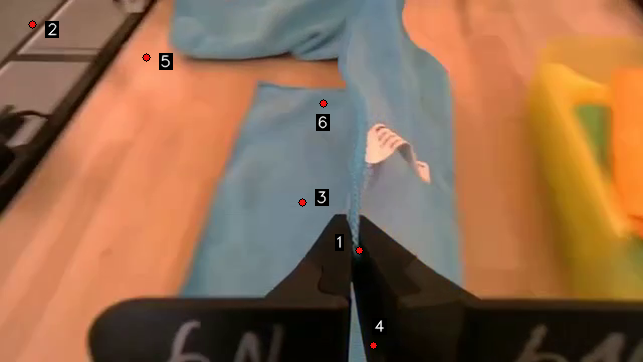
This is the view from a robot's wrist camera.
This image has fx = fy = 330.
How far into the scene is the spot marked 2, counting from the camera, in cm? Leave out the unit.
53

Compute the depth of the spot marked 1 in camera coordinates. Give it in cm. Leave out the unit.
8

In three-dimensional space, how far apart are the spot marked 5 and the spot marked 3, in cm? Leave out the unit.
34

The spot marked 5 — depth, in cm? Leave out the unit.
46

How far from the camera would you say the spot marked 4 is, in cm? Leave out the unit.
8

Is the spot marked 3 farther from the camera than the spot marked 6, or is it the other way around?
spot marked 6

